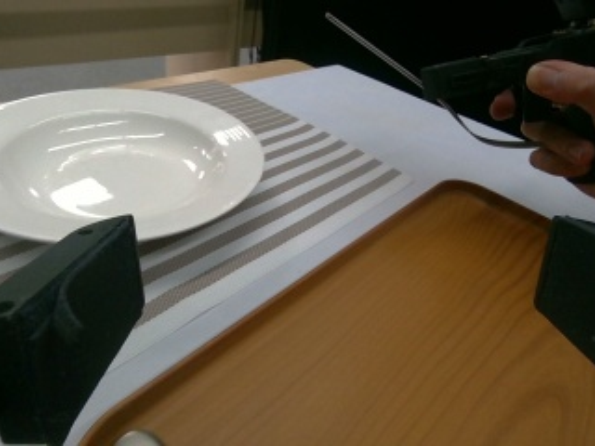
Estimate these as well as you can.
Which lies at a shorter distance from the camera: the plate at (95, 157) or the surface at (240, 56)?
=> The plate at (95, 157).
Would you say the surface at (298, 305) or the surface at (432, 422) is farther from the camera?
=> The surface at (298, 305).
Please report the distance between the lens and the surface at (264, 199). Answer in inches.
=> 12.9in.
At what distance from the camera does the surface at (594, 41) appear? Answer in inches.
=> 9.8in.
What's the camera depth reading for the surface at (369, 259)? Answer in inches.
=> 11.2in.
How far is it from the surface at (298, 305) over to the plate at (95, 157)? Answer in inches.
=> 8.3in.
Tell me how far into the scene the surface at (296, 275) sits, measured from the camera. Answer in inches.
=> 10.5in.
